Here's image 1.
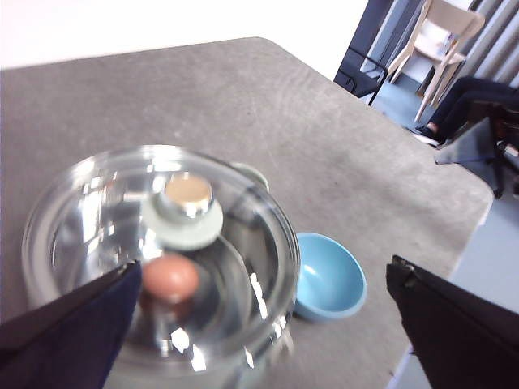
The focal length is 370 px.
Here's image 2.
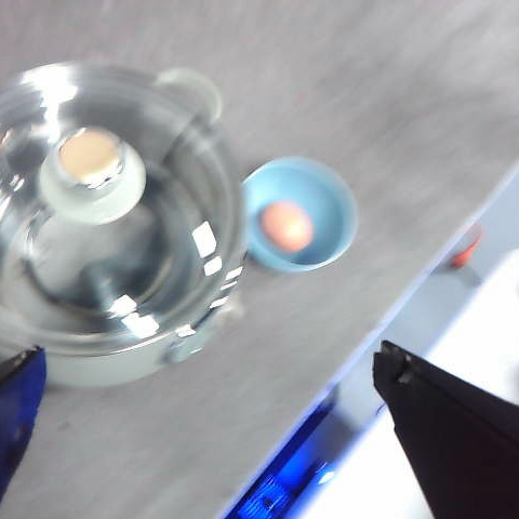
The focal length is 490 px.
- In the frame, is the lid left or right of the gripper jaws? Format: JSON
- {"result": "left"}
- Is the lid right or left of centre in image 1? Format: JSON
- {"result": "left"}
